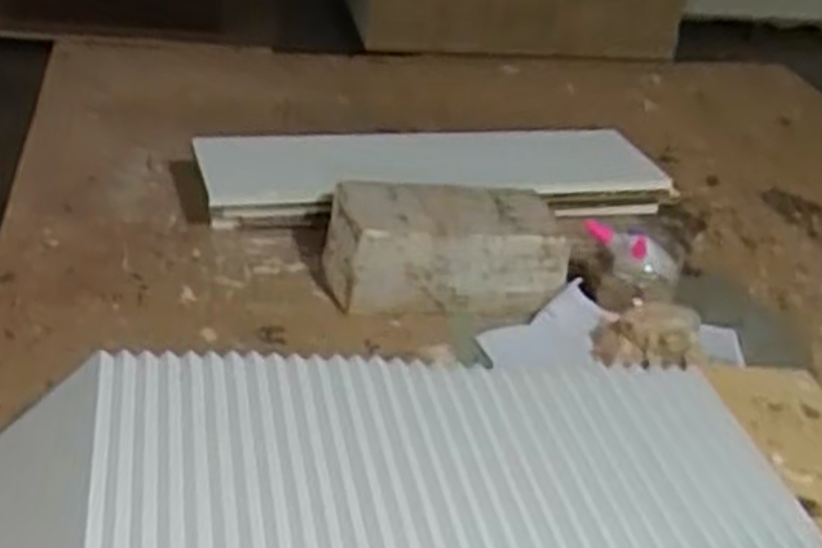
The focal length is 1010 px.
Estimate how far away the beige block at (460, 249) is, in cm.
103.5
